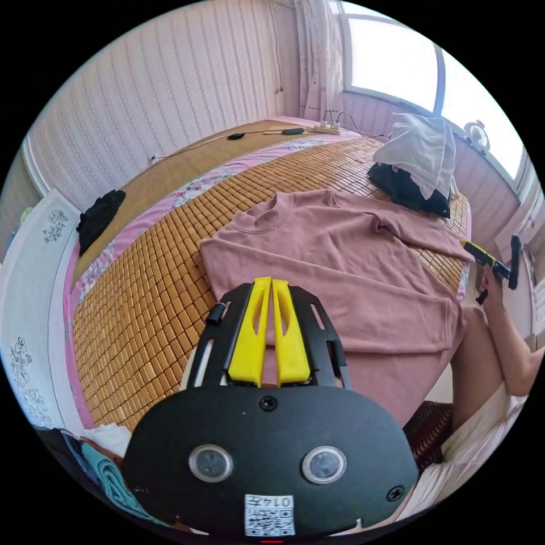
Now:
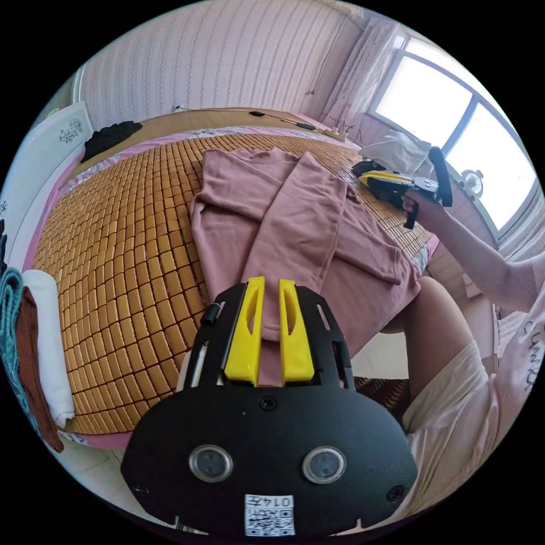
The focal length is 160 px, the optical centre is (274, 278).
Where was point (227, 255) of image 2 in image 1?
hidden
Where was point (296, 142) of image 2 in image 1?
[294, 162]
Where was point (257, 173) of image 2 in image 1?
[274, 259]
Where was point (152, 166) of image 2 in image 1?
[151, 269]
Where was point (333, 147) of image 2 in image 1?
[333, 148]
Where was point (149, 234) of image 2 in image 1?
hidden
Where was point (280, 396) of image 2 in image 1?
on the gripper
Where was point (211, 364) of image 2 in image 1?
on the gripper
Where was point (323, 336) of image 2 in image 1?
on the gripper
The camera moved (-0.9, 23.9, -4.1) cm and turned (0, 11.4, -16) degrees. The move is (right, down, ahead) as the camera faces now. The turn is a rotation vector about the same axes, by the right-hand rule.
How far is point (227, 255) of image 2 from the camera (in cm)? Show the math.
Match in image 1: hidden, so can't triangulate
Estimated depth: about 26.5 cm
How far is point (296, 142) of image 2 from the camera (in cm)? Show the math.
Match in image 1: (294, 162)
Lens distortion: too large to triangulate
Estimated depth: about 67.3 cm
